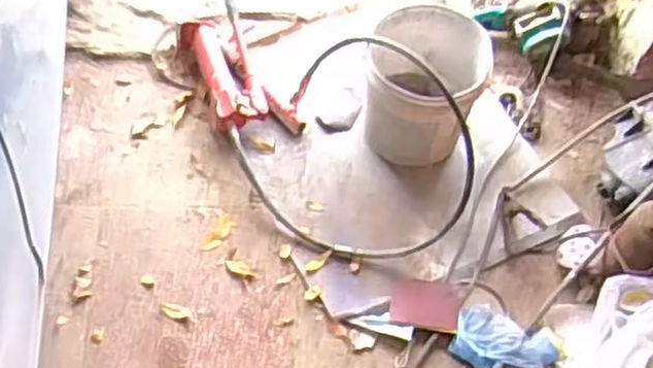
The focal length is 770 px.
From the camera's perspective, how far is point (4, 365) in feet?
2.940

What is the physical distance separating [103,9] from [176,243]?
68.5cm

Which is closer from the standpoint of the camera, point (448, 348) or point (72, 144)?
point (448, 348)

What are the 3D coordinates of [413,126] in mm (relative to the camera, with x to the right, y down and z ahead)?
(182, -120, 1656)

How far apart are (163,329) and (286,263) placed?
29.1 centimetres

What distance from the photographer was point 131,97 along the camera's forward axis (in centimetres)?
180.1

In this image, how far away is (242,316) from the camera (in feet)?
5.048

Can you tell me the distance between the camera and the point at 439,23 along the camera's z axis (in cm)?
174.7

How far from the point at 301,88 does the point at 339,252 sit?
0.400 metres

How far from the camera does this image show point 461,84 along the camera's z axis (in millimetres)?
1738

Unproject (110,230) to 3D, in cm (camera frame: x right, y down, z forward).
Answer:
(-46.0, 9.9, 161.9)

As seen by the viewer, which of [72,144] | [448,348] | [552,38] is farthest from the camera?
[552,38]

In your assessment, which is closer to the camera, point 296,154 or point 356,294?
point 356,294

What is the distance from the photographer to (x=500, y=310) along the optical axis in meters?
1.598

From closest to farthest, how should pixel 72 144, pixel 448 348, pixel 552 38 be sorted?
pixel 448 348, pixel 72 144, pixel 552 38

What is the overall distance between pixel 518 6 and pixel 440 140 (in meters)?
0.547

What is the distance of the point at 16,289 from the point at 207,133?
2.720 ft

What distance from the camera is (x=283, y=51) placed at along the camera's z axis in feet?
6.400

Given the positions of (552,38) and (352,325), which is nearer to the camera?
(352,325)

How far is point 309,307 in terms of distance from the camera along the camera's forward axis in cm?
156.5

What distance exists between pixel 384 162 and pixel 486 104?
28.5cm

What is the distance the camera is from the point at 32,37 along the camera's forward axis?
128.4 centimetres

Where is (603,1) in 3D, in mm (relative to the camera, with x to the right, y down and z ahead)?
(680, -447, 1984)
